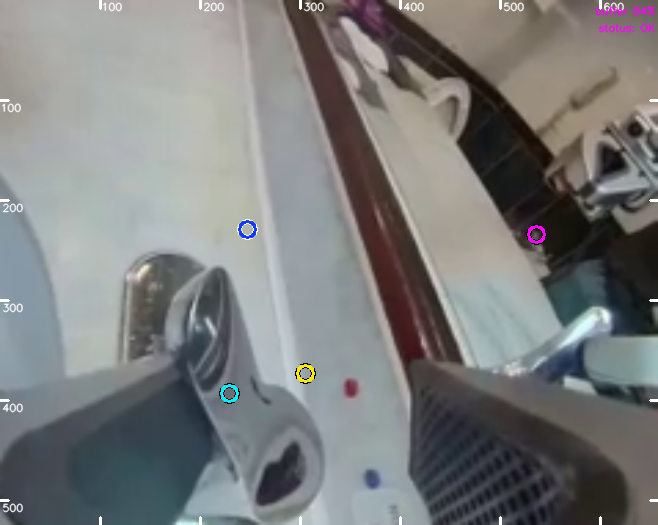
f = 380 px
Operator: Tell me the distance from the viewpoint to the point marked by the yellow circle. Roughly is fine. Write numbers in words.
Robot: twenty-seven centimetres
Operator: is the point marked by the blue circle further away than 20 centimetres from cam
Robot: yes
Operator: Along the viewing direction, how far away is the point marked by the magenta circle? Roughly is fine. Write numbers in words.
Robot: one hundred eighty-seven centimetres
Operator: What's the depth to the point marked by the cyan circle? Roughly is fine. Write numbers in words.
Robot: twelve centimetres
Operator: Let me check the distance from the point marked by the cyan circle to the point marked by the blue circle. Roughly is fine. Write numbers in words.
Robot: twenty-two centimetres
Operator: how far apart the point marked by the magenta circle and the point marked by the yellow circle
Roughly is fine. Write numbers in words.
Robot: one hundred ninety-five centimetres
